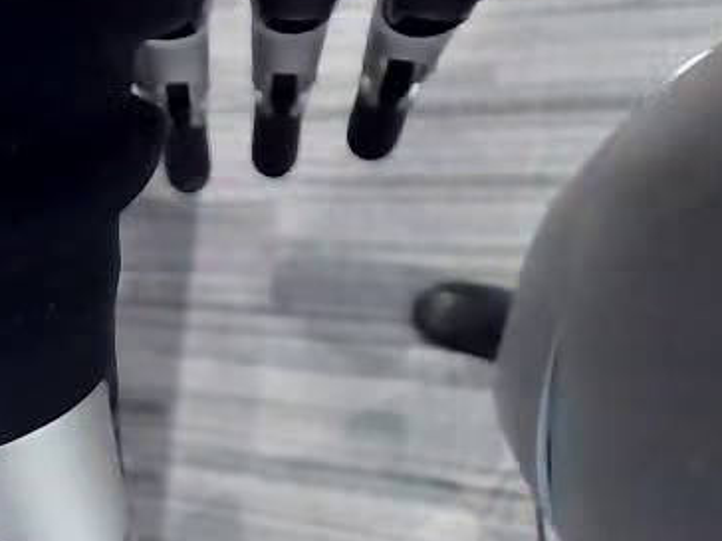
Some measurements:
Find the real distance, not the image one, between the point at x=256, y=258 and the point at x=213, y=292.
0.057 m
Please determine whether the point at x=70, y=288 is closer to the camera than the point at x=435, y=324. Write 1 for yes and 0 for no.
1
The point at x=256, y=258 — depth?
0.595 m
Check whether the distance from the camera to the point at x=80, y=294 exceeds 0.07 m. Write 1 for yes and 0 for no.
0
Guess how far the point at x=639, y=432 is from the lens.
0.153 m
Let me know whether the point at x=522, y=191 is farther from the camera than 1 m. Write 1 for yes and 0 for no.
0
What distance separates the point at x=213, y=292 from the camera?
0.597 m
